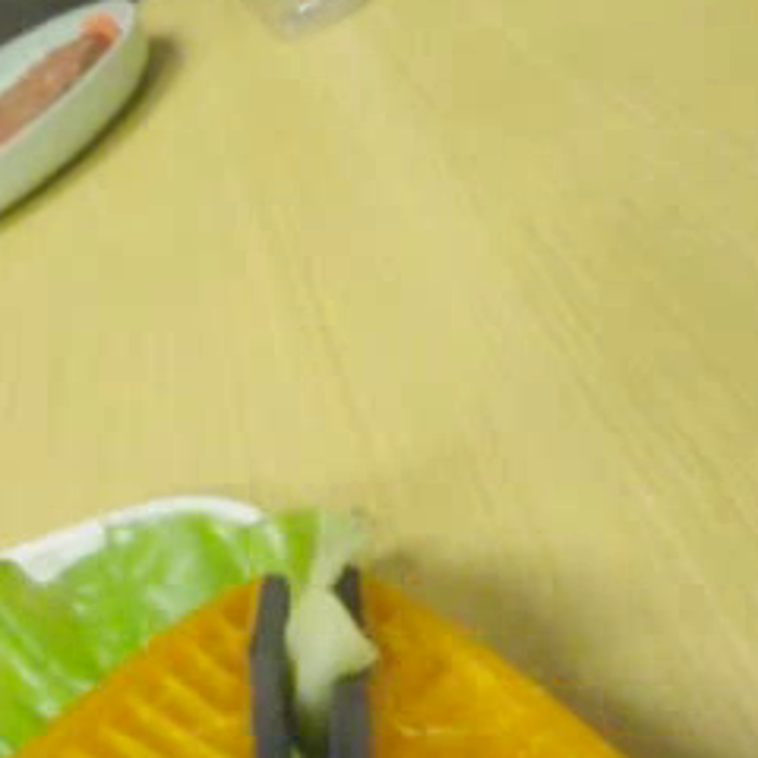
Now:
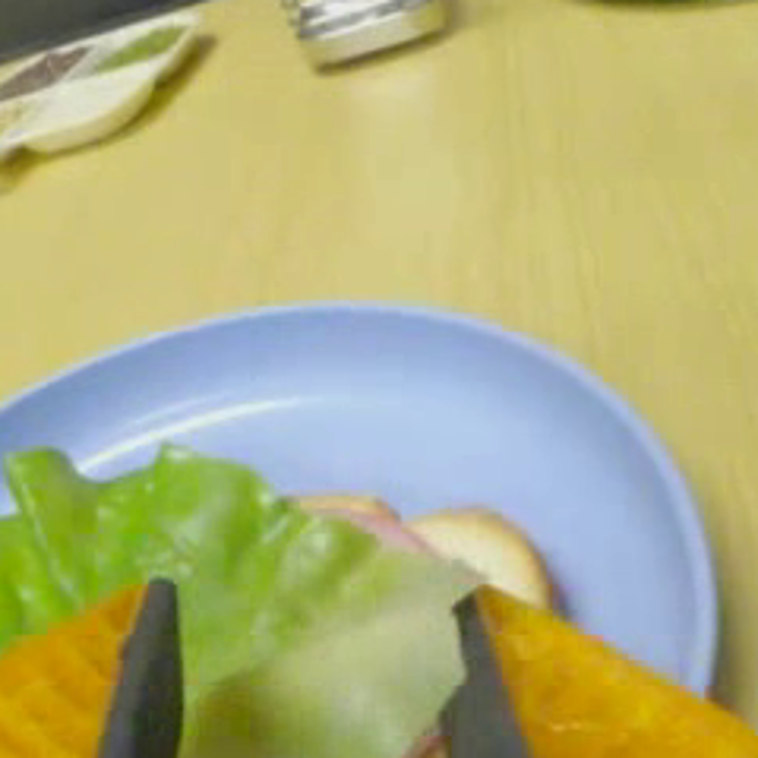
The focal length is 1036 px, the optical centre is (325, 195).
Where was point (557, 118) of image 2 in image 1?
out of view
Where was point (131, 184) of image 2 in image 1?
out of view
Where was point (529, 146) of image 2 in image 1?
out of view
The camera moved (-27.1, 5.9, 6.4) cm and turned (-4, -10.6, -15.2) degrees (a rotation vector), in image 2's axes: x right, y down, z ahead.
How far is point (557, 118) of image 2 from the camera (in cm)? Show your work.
In image 1: out of view, so can't triangulate
Depth by eye ≈ 39.7 cm
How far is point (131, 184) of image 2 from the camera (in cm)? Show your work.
In image 1: out of view, so can't triangulate
Depth by eye ≈ 48.1 cm
